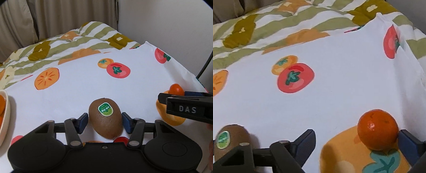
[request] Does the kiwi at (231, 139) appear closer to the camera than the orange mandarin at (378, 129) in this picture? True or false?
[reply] false
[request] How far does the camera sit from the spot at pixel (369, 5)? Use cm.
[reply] Approximately 73.9 cm.
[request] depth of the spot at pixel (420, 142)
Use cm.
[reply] Maybe 9.0 cm.
